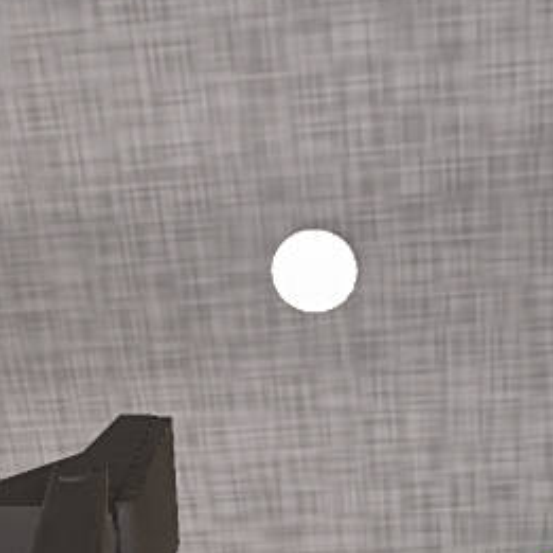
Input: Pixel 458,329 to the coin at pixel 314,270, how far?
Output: 46 millimetres
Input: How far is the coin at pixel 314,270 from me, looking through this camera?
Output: 209 millimetres
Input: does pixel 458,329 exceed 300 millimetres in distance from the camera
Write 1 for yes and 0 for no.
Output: 0
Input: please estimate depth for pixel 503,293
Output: 208 millimetres
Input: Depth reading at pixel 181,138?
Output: 206 millimetres
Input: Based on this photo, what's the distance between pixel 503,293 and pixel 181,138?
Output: 102 millimetres
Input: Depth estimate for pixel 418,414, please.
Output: 220 millimetres
